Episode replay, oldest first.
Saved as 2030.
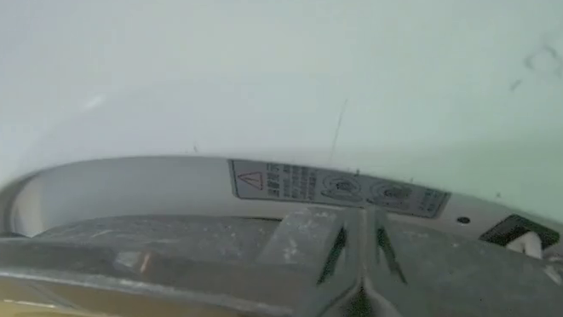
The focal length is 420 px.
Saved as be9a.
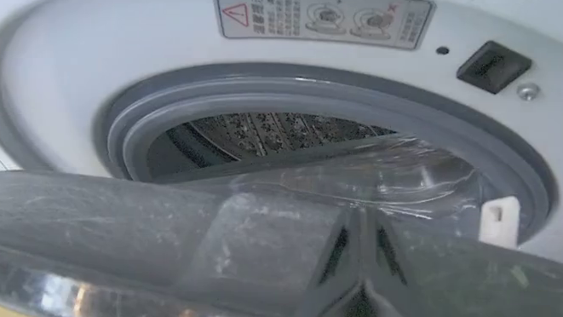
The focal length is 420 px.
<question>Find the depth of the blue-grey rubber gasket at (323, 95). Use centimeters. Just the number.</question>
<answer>20.6</answer>
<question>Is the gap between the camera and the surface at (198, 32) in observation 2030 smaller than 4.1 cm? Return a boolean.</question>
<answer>False</answer>
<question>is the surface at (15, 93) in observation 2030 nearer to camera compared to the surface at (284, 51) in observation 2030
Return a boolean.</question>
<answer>False</answer>
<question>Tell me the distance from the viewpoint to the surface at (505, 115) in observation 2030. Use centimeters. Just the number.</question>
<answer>8.8</answer>
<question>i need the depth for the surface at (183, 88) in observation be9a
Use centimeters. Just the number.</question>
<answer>22.8</answer>
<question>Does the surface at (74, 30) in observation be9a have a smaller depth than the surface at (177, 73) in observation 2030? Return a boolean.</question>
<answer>False</answer>
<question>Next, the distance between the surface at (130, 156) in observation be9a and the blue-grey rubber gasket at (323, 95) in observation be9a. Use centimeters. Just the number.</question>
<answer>16.7</answer>
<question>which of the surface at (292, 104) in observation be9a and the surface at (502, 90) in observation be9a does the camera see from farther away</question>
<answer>surface at (292, 104) in observation be9a</answer>
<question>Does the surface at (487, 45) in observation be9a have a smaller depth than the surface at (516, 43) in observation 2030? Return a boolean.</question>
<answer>False</answer>
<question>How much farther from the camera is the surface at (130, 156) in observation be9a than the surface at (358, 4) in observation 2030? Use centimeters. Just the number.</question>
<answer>23.4</answer>
